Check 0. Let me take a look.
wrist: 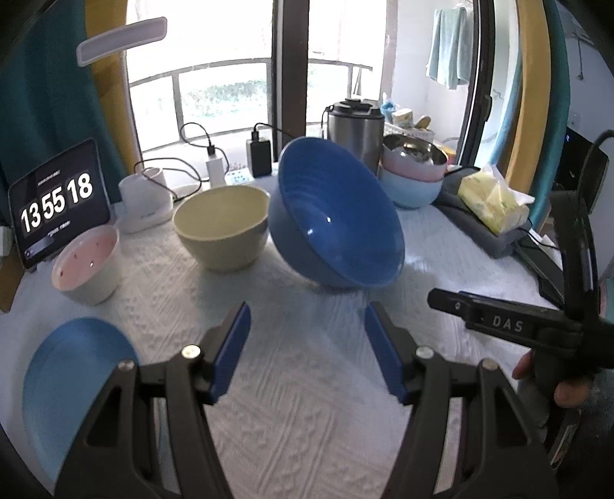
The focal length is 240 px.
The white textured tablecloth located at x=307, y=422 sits 14 cm from the camera.
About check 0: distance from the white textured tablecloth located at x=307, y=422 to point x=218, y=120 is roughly 204 cm
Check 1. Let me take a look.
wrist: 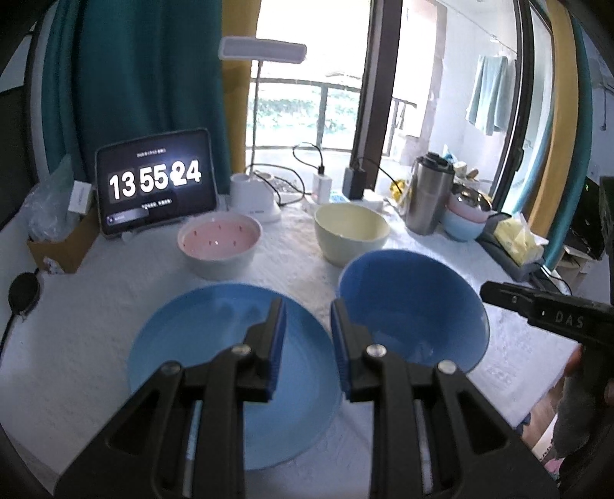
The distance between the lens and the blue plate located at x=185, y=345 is 21 cm.
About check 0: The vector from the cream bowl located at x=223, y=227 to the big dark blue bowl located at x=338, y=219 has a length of 15 cm.
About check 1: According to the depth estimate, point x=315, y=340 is 22 cm from the camera.
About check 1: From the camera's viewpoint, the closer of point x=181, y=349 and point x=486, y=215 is point x=181, y=349.
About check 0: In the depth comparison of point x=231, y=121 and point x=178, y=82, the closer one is point x=178, y=82.
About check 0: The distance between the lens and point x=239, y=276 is 26 cm.
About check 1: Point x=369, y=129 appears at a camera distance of 57 cm.
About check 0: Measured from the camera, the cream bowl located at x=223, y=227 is 30 cm away.
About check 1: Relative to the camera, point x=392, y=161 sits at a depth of 214 cm.
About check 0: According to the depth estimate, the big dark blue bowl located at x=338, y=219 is 29 cm from the camera.
